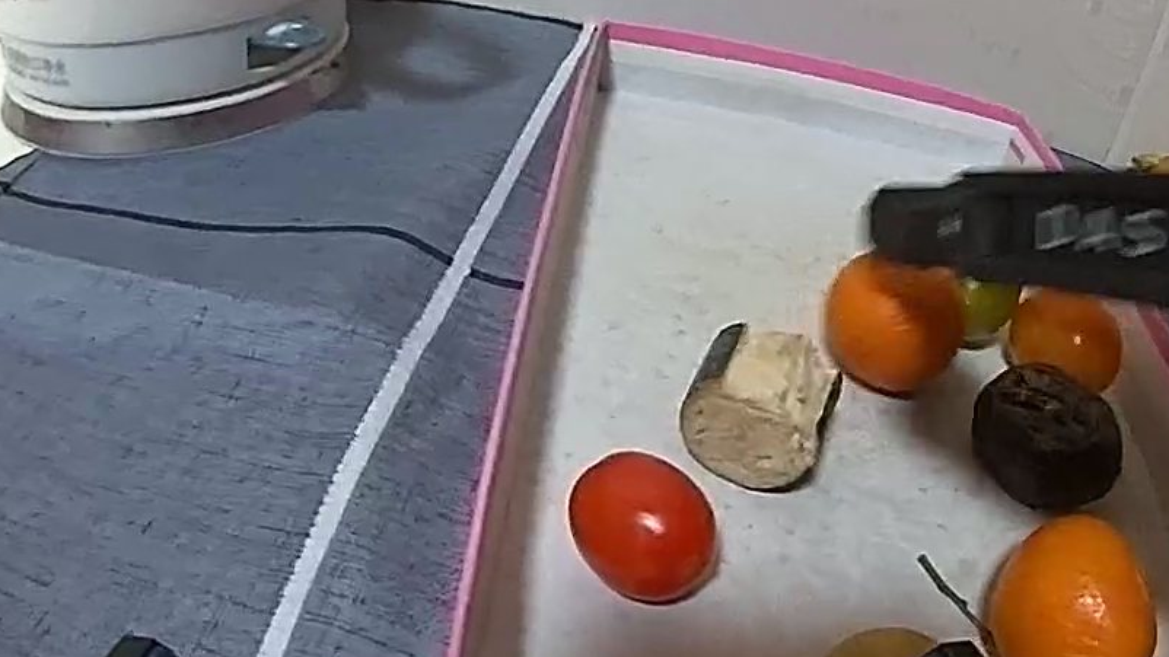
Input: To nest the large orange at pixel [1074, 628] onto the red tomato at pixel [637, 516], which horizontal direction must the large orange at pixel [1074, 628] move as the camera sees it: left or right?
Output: left
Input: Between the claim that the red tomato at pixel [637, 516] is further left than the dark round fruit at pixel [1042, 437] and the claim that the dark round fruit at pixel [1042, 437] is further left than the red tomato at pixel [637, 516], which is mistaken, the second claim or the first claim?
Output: the second claim
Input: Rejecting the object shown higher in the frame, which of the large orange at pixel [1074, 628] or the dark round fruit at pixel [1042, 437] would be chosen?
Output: the large orange
